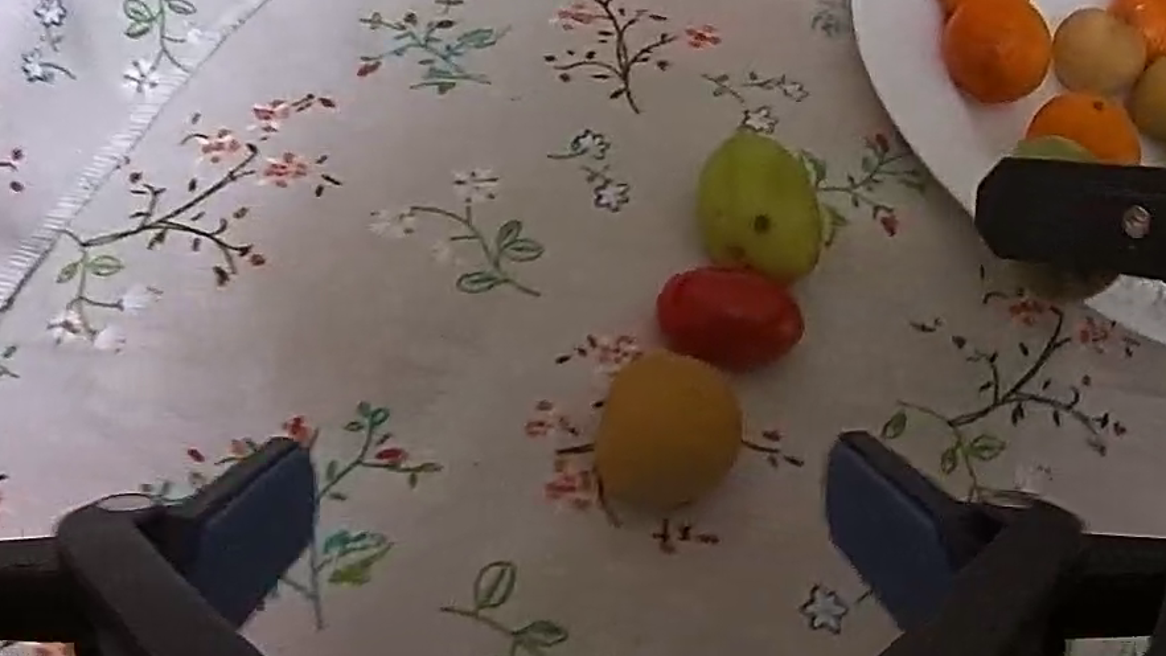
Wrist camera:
Q: Between saying the green fruit at (760, 214) is on the photo's right and saying it is on the photo's left, which is the mistake, the second or the first?
A: the second
Q: Which way should the camera pan to push the floral-printed cloth at (327, 131) out of the frame as quickly as possible: right or left?
A: right
